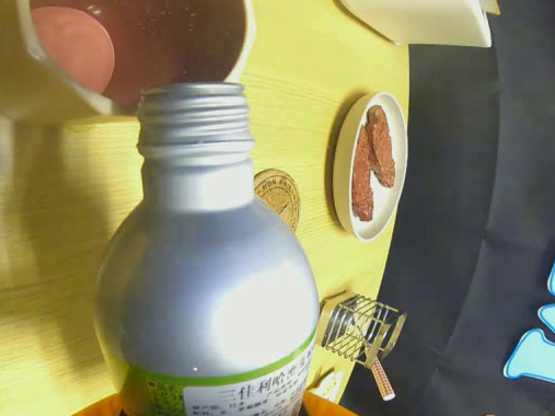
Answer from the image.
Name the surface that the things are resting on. A light wooden tabletop
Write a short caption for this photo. A silver bottle with a green and white label is seen up close, with a dish of fried food and a small wire basket behind it.
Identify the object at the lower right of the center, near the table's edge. It is a small metal wire basket with a patterned handle.
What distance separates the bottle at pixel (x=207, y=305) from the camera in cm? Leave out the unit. 6.9
